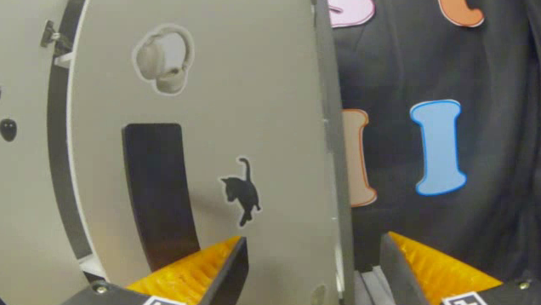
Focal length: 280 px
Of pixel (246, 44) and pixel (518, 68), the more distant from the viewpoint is pixel (518, 68).
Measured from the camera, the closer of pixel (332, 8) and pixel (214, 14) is pixel (214, 14).
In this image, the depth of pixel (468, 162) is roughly 649 millimetres.
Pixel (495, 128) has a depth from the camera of 614 millimetres.
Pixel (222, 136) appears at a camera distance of 200 millimetres.
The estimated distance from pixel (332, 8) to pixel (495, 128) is 662 millimetres.
